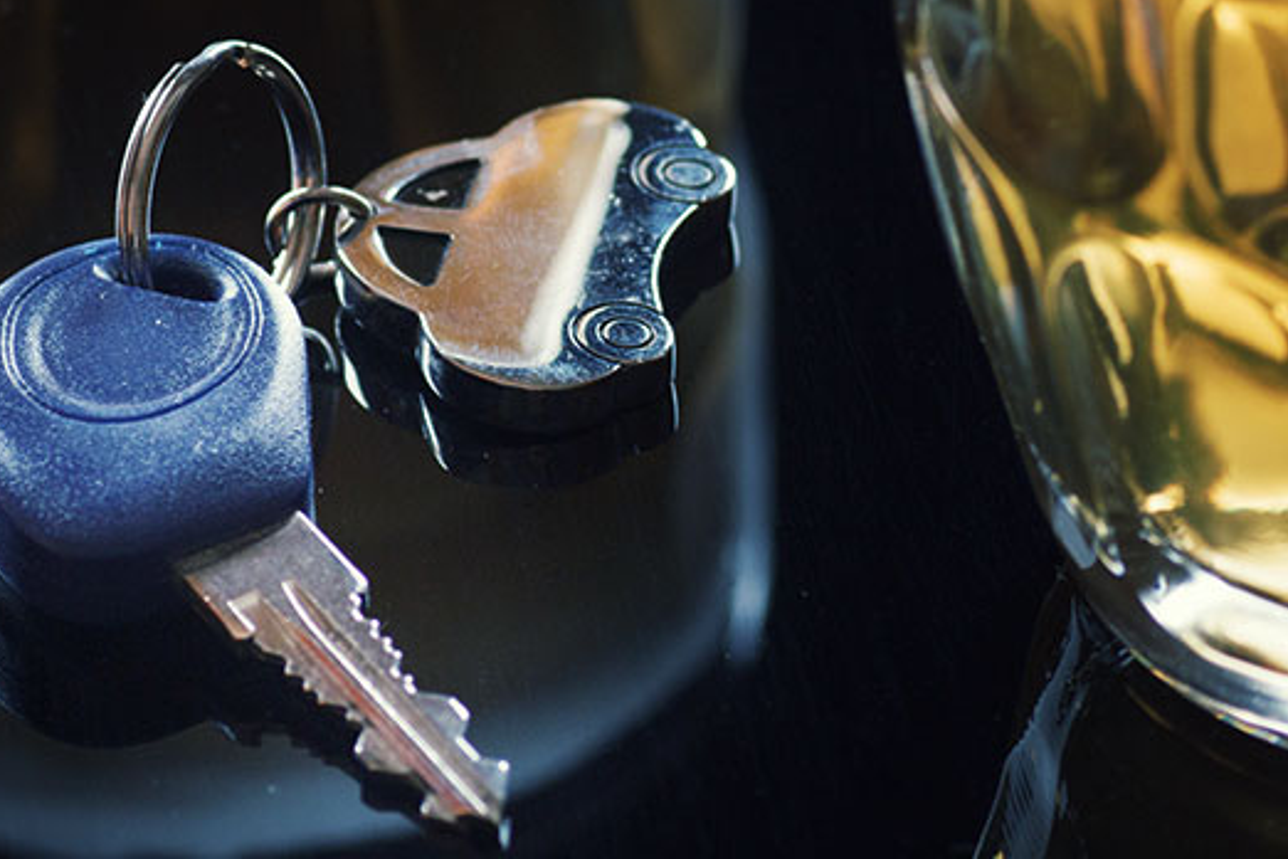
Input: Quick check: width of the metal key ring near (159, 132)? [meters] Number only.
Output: 0.022
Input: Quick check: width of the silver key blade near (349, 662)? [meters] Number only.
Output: 0.008
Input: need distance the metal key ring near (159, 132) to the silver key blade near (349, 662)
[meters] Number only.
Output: 0.061
